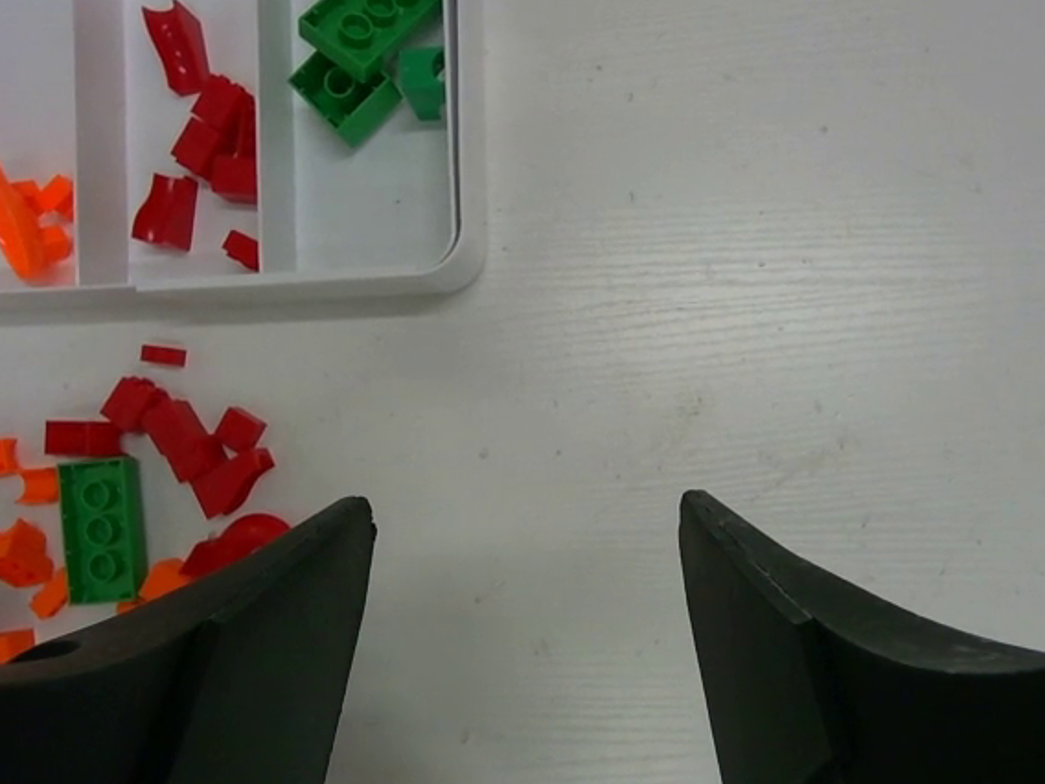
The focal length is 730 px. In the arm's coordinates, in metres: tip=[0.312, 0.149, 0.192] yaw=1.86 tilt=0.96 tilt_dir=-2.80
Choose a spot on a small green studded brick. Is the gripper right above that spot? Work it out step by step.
Small green studded brick: pixel (355, 107)
Going straight down, the gripper lands at: (571, 491)
Error right in the image ≈ -0.087 m
Error up in the image ≈ 0.163 m
Image right, in the arm's axes = (cos(yaw), sin(yaw)) = (cos(1.86), sin(1.86)) = (-0.285, 0.958)
Image up, in the arm's axes = (-sin(yaw), cos(yaw)) = (-0.958, -0.285)
Move = error right * image right + error up * image up = -0.087 * (-0.285, 0.958) + 0.163 * (-0.958, -0.285) = (-0.131, -0.130) m
Target = tip + move = (0.312, 0.149) + (-0.131, -0.130) = (0.181, 0.019) m
Length of the move = sqrt((-0.131)^2 + (-0.130)^2) = 0.185 m
Lined up (within 0.02 m)? 0.185 >= 0.02, so no
